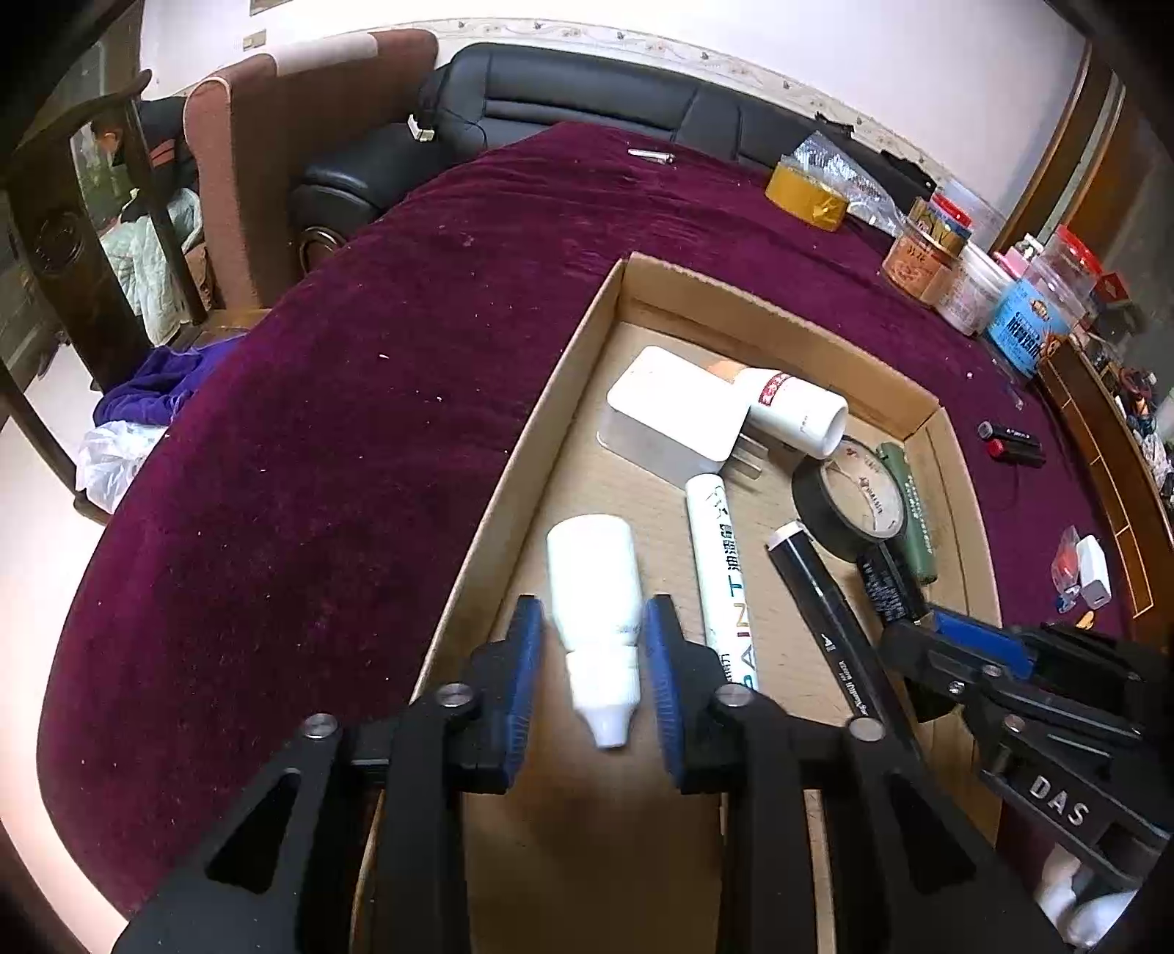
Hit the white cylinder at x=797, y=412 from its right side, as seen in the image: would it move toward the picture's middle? yes
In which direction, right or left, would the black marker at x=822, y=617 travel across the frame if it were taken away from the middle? right
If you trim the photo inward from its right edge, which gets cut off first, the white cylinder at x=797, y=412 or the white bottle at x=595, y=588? the white cylinder
